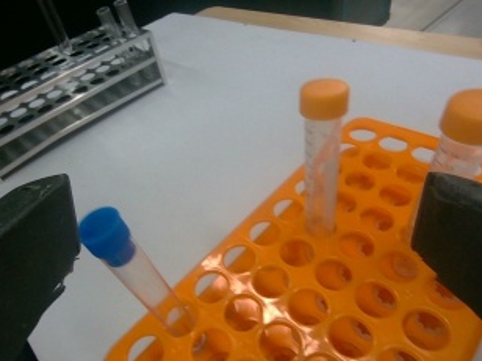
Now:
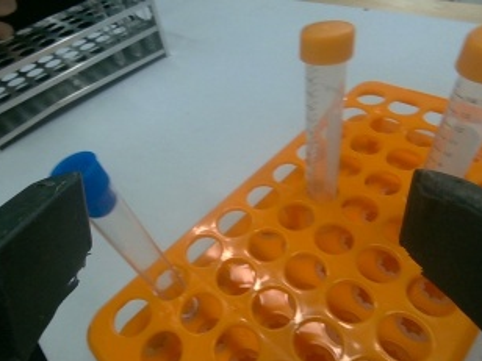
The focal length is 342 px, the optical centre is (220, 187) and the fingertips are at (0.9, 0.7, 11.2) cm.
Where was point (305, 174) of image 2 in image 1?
[304, 211]
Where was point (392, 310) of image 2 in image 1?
[389, 344]
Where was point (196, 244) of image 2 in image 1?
[203, 280]
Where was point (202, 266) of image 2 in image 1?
[210, 302]
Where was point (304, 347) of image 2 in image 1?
out of view
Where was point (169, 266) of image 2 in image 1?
[178, 302]
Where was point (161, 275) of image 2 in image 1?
[171, 311]
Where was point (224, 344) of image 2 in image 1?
out of view
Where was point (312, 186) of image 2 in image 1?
[310, 223]
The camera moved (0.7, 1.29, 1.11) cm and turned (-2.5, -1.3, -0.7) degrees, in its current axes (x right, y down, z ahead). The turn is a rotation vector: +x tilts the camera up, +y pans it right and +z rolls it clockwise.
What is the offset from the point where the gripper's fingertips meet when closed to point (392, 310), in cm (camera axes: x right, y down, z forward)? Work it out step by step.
In image 1: (389, 344)
Lens distortion: small
Corrected for the turn = (389, 344) rotated by (2.5, 1.3, 0.7) degrees = (394, 330)
Parallax in y = 330 - 310 = 20 px
Pixels from centre = 330 - 187 = 143 px
Depth = (focal length * move down - pixels from centre * move ahead) / parallax = (342 * 1.29 - 143 * 1.11) / 20 = (441.18 - 158.73) / 20 = 282.45 / 20 = 14.1 cm
Right of the camera = (x - centre x) * depth / focal length = (392 - 220) * 14.1 / 342 = 7.1 cm
Down from the camera = (y - centre y) * depth / focal length = (310 - 187) * 14.1 / 342 = 5.1 cm
Offset = (right, down, depth) - fingertips = (7.1, 5.1, 14.1) - (0.9, 0.7, 11.2) = (6.2, 4.4, 2.9) cm
Between the fingers? no
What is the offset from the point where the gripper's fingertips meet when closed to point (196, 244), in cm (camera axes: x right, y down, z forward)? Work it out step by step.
In image 1: (203, 280)
Lens distortion: small
Corrected for the turn = (203, 280) rotated by (2.5, 1.3, 0.7) degrees = (210, 264)
Parallax in y = 264 - 244 = 20 px
Pixels from centre = 264 - 187 = 77 px
Depth = (focal length * move down - pixels from centre * move ahead) / parallax = (342 * 1.29 - 77 * 1.11) / 20 = (441.18 - 85.47) / 20 = 355.71 / 20 = 17.8 cm
Right of the camera = (x - centre x) * depth / focal length = (196 - 220) * 17.8 / 342 = -1.2 cm
Down from the camera = (y - centre y) * depth / focal length = (244 - 187) * 17.8 / 342 = 3.0 cm
Offset = (right, down, depth) - fingertips = (-1.2, 3.0, 17.8) - (0.9, 0.7, 11.2) = (-2.1, 2.3, 6.6) cm
Between the fingers? no
